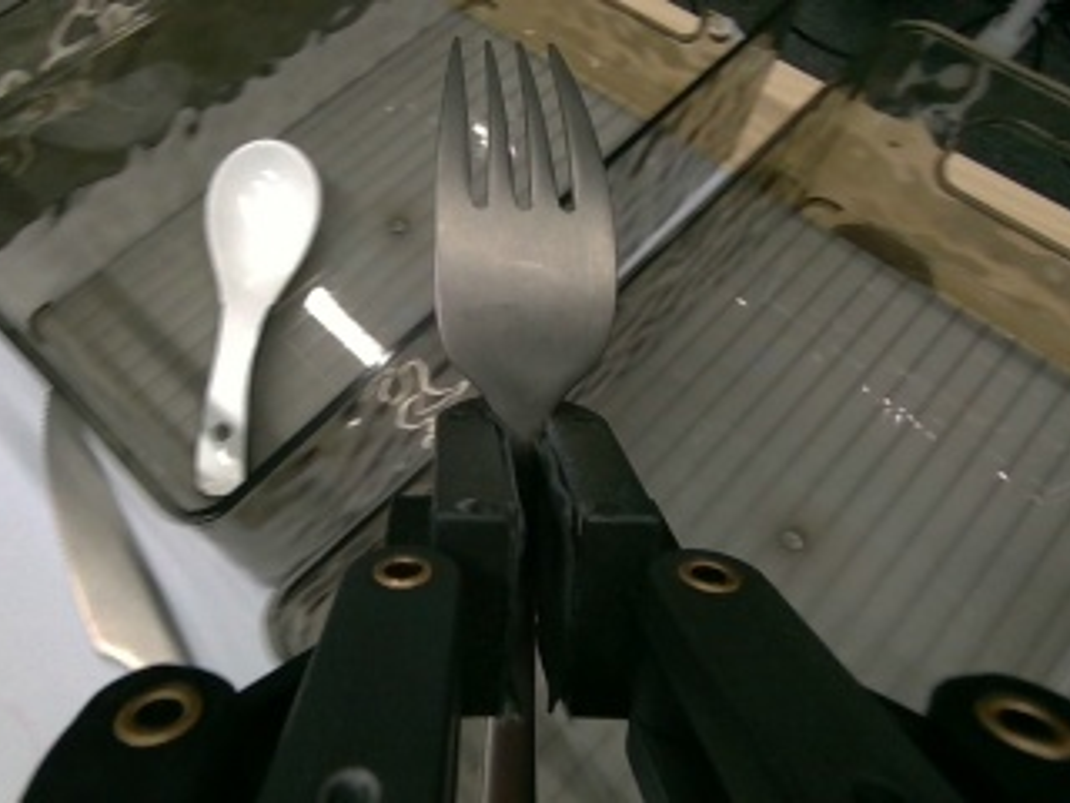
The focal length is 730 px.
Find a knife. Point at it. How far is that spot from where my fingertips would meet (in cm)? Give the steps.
Where the fingertips would meet: at (497, 443), depth ≈ 11.2 cm
Knife: at (105, 553), depth ≈ 23.1 cm
Forward = object depth - fingertip depth = 23.1 - 11.2 = 11.9 cm
Right of the fingertips ≈ -11.5 cm
Down from the fingertips ≈ 4.2 cm
Distance = sqrt(forward^2 + right^2 + down^2) = sqrt(11.9^2 + (-11.5)^2 + 4.2^2) = 17.1 cm
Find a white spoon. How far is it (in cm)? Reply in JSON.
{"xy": [249, 269], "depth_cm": 26.3}
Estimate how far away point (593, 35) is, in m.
0.312
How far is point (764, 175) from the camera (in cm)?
21.6
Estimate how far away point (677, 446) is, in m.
0.240
